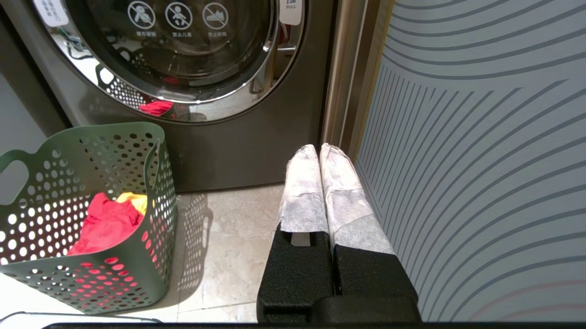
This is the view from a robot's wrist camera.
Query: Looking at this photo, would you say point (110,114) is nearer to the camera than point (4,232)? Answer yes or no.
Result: No.
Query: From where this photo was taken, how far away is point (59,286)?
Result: 53.7 cm.
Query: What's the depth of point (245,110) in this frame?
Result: 77.1 cm.
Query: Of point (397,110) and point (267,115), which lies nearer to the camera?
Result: Point (397,110).
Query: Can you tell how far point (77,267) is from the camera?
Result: 49.1 cm.
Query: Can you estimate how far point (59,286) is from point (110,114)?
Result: 40.7 cm.
